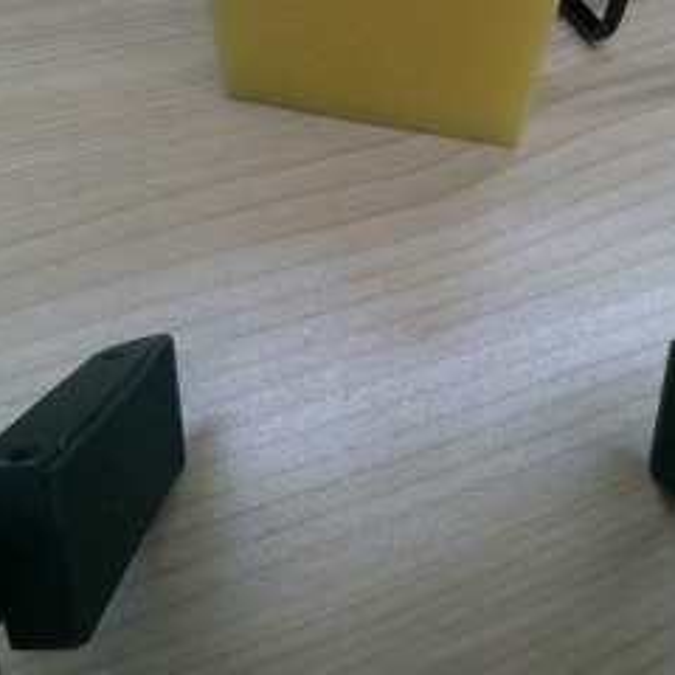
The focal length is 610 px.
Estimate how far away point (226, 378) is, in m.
0.109
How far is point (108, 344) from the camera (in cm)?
11.2
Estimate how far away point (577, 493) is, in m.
0.101
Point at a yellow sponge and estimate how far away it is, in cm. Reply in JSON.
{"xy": [412, 63], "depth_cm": 12.3}
